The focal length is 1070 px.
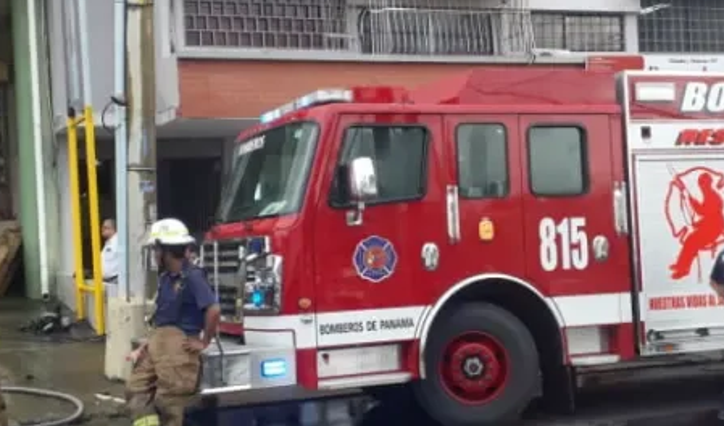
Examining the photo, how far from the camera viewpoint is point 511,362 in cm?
787

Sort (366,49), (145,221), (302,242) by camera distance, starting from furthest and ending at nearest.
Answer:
(366,49)
(145,221)
(302,242)

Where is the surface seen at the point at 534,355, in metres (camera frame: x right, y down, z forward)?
(1.26, 1.04, 7.92)

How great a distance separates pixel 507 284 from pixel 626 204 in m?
1.18

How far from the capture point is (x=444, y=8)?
1561 centimetres

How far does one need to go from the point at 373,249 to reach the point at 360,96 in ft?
3.67

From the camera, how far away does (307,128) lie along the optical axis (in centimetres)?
756

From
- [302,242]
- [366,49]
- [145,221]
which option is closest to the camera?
[302,242]

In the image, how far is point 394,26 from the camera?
15.3 m

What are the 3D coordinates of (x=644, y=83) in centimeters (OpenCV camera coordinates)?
(218, -101, 839)

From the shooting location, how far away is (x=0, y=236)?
16.2 m

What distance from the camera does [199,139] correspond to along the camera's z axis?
15844mm

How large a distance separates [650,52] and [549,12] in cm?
185

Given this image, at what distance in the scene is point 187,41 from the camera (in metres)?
14.1

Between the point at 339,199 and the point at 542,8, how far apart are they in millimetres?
9892

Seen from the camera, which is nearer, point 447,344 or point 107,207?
point 447,344

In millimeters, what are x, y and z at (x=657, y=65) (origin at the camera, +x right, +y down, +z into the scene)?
(2447, -1226, 9011)

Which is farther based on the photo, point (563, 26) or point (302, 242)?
point (563, 26)

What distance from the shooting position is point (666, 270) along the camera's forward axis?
27.4ft

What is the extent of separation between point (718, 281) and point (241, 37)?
8.12 m

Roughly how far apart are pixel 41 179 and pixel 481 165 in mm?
9093

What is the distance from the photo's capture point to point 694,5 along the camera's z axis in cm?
1762

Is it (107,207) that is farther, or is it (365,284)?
(107,207)
